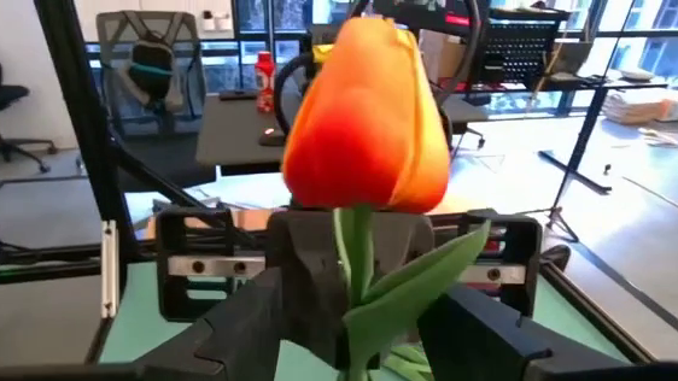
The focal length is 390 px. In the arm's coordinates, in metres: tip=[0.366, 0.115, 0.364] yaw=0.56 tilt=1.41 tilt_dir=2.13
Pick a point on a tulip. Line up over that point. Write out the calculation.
Tulip: pixel (367, 115)
Where the gripper would land: (358, 283)
Error right in the image ≈ -0.001 m
Error up in the image ≈ 0.001 m
Image right, in the arm's axes = (cos(yaw), sin(yaw)) = (cos(0.56), sin(0.56)) = (0.847, 0.531)
Image up, in the arm's axes = (-sin(yaw), cos(yaw)) = (-0.531, 0.847)
Move = error right × image right + error up × image up = -0.001 × (0.847, 0.531) + 0.001 × (-0.531, 0.847) = (-0.001, 0.000) m
New position = tip + move = (0.366, 0.115) + (-0.001, 0.000) = (0.365, 0.115) m
Distance to move = √((-0.001)² + 0.000²) = 0.001 m
Lined up to begin with (within 0.02 m)? 0.001 < 0.02, so yes
